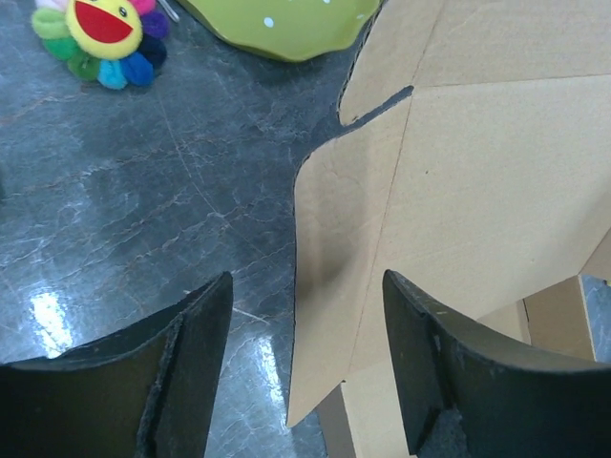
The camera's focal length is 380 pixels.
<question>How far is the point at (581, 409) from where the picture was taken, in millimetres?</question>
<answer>~47mm</answer>
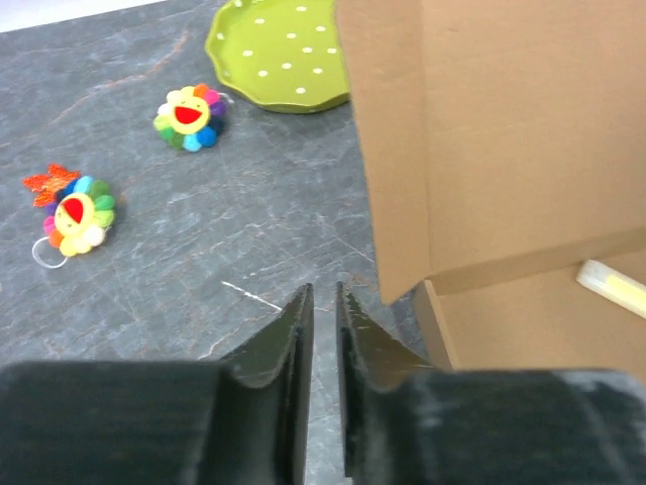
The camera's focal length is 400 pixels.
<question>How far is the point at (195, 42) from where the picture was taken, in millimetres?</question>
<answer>~443mm</answer>
